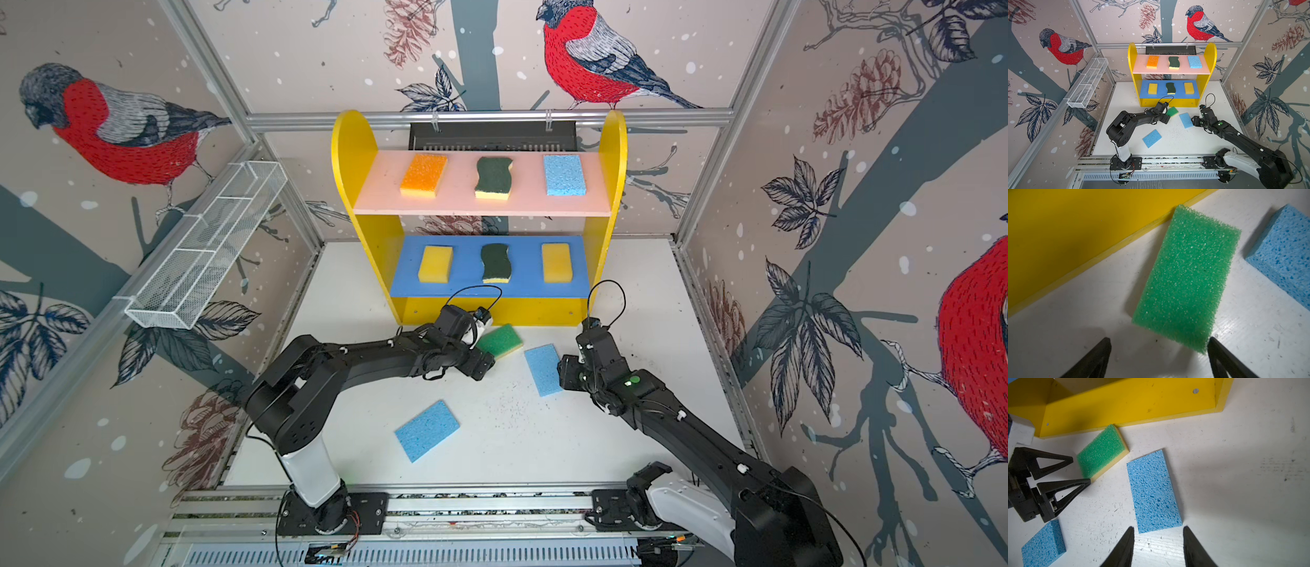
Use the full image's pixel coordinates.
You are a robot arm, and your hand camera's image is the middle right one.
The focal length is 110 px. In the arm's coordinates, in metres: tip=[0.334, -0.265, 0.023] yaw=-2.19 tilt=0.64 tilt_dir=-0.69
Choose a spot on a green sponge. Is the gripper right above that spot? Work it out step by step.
Green sponge: at (1184, 277)
Where the gripper would land: (1156, 338)
Error right in the image ≈ 0.025 m
Error up in the image ≈ 0.053 m
Image right, in the arm's axes = (cos(yaw), sin(yaw)) = (cos(-2.19), sin(-2.19)) = (-0.580, -0.814)
Image up, in the arm's axes = (-sin(yaw), cos(yaw)) = (0.814, -0.580)
Move = error right × image right + error up × image up = 0.025 × (-0.580, -0.814) + 0.053 × (0.814, -0.580) = (0.029, -0.051) m
Goal = tip + move = (0.334, -0.265) + (0.029, -0.051) = (0.363, -0.316) m
Length of the move = √(0.029² + (-0.051)²) = 0.059 m
Lined up (within 0.02 m)? 0.059 ≥ 0.02, so no
